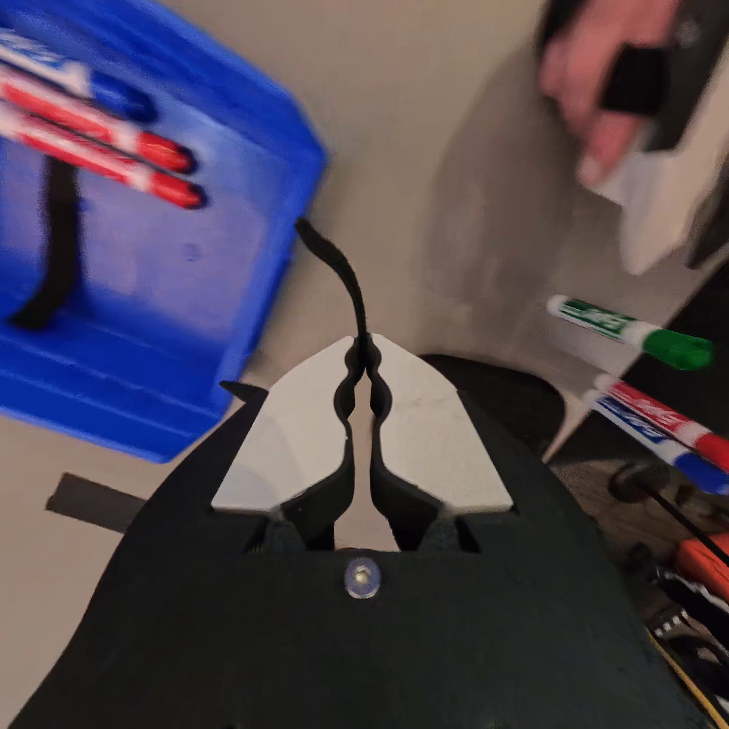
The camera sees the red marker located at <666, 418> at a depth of 23.5 cm.
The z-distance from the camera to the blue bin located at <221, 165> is 21.8 cm.
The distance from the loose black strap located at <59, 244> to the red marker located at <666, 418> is 47.8 cm.
